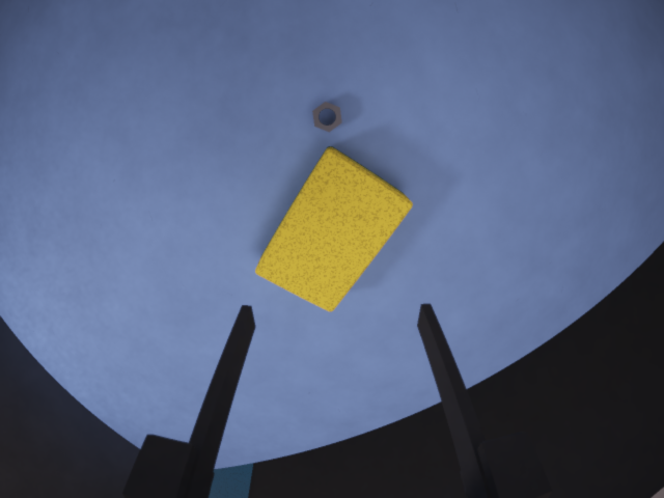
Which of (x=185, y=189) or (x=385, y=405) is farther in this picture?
(x=385, y=405)

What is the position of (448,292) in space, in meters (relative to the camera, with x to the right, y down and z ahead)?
(0.110, 0.041, 0.267)

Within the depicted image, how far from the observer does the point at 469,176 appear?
0.222 m

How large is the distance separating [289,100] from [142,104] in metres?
0.124

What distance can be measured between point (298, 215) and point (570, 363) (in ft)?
1.949

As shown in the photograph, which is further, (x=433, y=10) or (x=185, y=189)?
(x=185, y=189)

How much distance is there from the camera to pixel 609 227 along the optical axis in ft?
0.788

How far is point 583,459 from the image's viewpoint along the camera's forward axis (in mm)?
278

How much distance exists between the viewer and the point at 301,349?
0.294 m

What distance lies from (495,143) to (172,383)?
0.441m

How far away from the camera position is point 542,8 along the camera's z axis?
0.154m

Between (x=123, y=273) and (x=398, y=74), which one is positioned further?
(x=123, y=273)

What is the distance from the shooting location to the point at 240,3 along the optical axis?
0.163m

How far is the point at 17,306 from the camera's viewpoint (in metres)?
0.282

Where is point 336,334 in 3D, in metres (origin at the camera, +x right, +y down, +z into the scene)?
(0.005, 0.083, 0.286)

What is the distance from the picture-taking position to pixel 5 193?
0.210 metres

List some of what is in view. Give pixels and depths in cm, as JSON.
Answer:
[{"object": "sponge", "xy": [332, 230], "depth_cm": 21.1}, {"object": "nut", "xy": [322, 108], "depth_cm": 19.1}]

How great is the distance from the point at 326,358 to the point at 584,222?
1.027 feet
